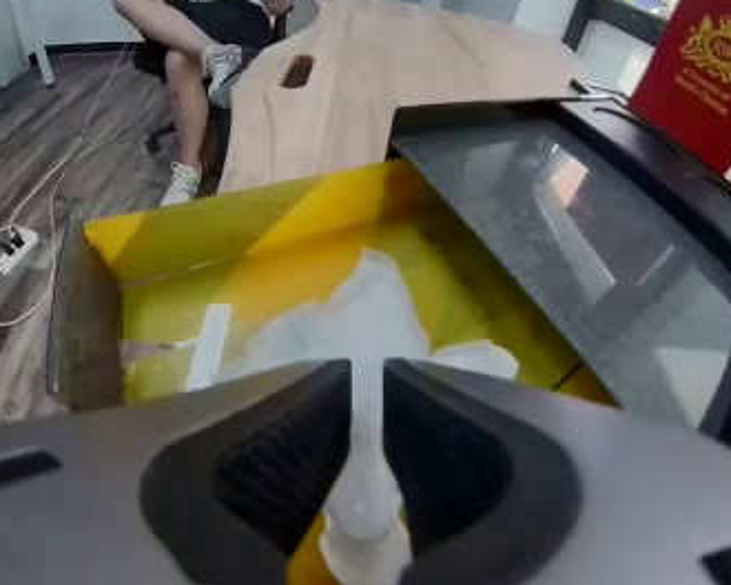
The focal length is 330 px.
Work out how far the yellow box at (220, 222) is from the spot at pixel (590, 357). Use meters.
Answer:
0.167 meters
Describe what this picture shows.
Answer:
A gripper is held over an open yellow container with crumpled white material inside, beside a wooden table, with a seated person's legs in the background.
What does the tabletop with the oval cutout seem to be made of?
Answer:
Light-coloured wood
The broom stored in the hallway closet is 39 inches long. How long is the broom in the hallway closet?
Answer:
39 inches
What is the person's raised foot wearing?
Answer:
A light-coloured sneaker
